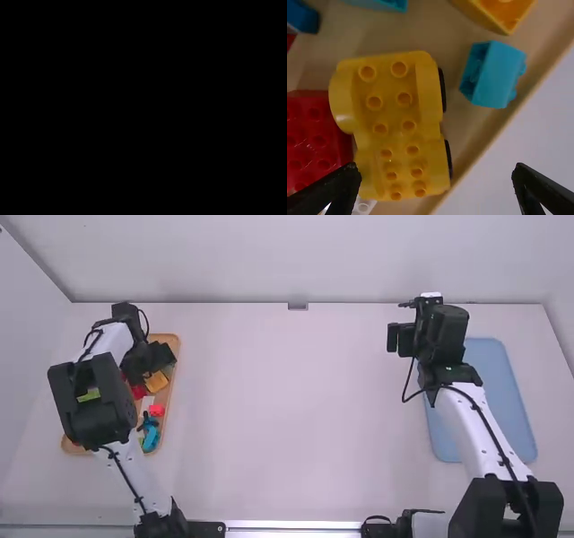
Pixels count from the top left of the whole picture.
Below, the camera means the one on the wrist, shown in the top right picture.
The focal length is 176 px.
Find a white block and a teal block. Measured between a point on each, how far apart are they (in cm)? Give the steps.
White block: pixel (364, 207), depth ≈ 13.7 cm
Teal block: pixel (495, 74), depth ≈ 8.7 cm
Offset in the image plane ≈ 12.8 cm
Depth offset = 13.7 - 8.7 = 5.0 cm
Distance = √(offset in the image plane² + depth offset²) = √(12.8² + 5.0²) = 13.7 cm
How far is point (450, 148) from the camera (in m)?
0.133
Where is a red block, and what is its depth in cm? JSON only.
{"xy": [314, 134], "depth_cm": 10.2}
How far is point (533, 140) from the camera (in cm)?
13.9
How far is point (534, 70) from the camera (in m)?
0.117
